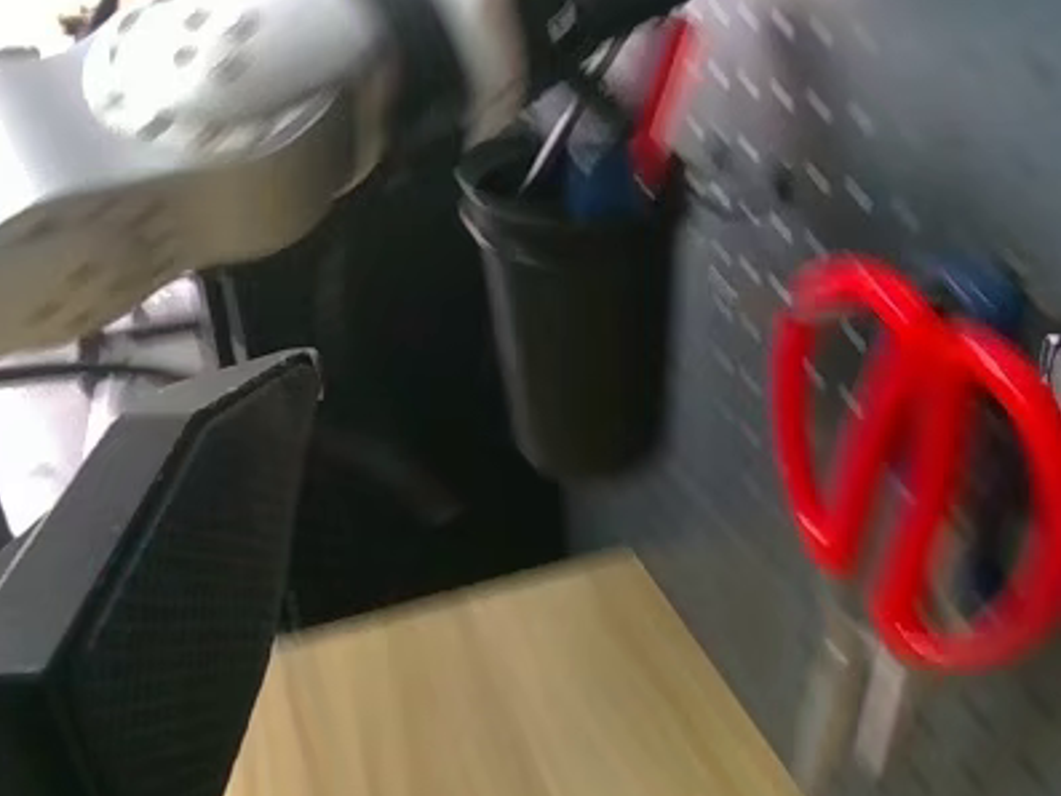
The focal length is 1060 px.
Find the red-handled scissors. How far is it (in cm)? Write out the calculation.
Pixel: (931, 364)
Endpoints: (871, 263), (987, 669)
Apparent span = sqrt((987 - 871)^2 + (669 - 263)^2) = 422 px
Real span: about 10.4 cm
Distance = focal length * real span / apparent span = 1060 * 10.4 / 422 = 26.1 cm
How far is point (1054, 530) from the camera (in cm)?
22.3
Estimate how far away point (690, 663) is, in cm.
53.5
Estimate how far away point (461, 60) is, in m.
0.273
